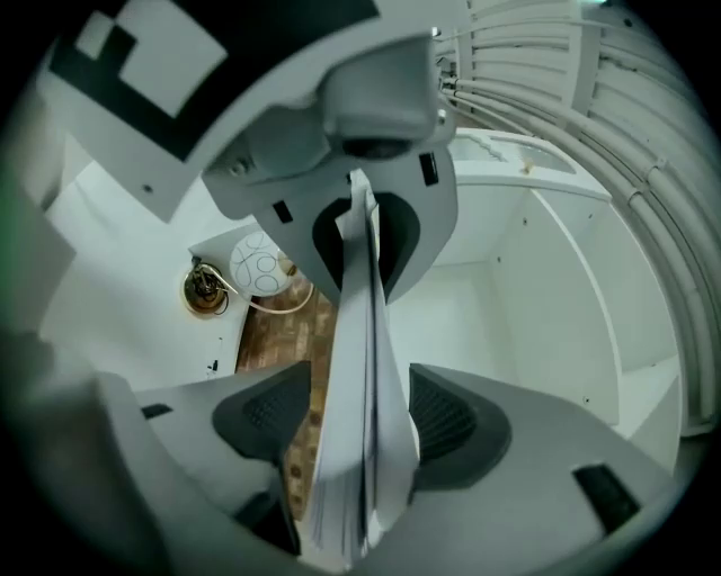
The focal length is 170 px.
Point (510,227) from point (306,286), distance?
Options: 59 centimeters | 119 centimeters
59 centimeters
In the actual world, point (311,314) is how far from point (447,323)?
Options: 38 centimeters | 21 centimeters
38 centimeters
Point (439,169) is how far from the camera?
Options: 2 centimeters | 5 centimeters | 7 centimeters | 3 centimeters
7 centimeters
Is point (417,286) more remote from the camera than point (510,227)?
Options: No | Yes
Yes
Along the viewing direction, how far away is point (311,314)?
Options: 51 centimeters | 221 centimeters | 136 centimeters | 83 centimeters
51 centimeters
